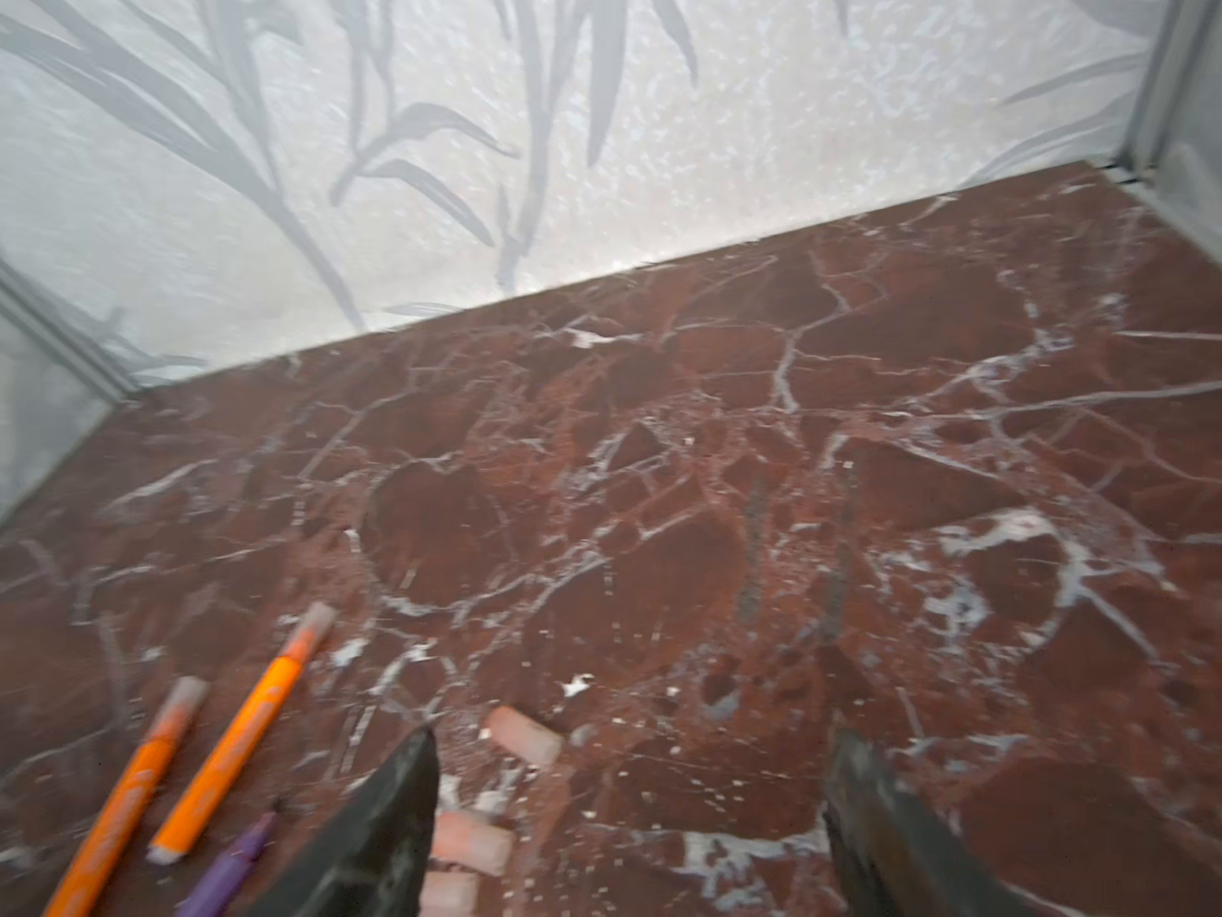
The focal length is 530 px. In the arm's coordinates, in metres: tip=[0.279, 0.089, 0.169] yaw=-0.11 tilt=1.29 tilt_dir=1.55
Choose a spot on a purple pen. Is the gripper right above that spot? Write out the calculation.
Purple pen: pixel (228, 872)
Spot straight below the gripper: (748, 902)
Offset right in the picture ≈ -0.244 m
Offset up in the picture ≈ 0.021 m
Picture right, in the arm's axes = (cos(yaw), sin(yaw)) = (cos(-0.11), sin(-0.11)) = (0.994, -0.110)
Picture up, in the arm's axes = (-sin(yaw), cos(yaw)) = (0.110, 0.994)
Move = offset right × picture right + offset up × picture up = -0.244 × (0.994, -0.110) + 0.021 × (0.110, 0.994) = (-0.240, 0.048) m
New position = tip + move = (0.279, 0.089) + (-0.240, 0.048) = (0.039, 0.137) m
Length of the move = √((-0.240)² + 0.048²) = 0.245 m
Lined up (within 0.02 m)? 0.245 ≥ 0.02, so no
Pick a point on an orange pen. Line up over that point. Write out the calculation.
Orange pen: pixel (217, 774)
Spot straight below the gripper: (748, 902)
Offset right in the picture ≈ -0.276 m
Offset up in the picture ≈ 0.064 m
Picture right, in the arm's axes = (cos(yaw), sin(yaw)) = (cos(-0.11), sin(-0.11)) = (0.994, -0.110)
Picture up, in the arm's axes = (-sin(yaw), cos(yaw)) = (0.110, 0.994)
Move = offset right × picture right + offset up × picture up = -0.276 × (0.994, -0.110) + 0.064 × (0.110, 0.994) = (-0.267, 0.094) m
New position = tip + move = (0.279, 0.089) + (-0.267, 0.094) = (0.012, 0.183) m
Length of the move = √((-0.267)² + 0.094²) = 0.283 m
Lined up to begin with (within 0.02 m)? 0.283 ≥ 0.02, so no
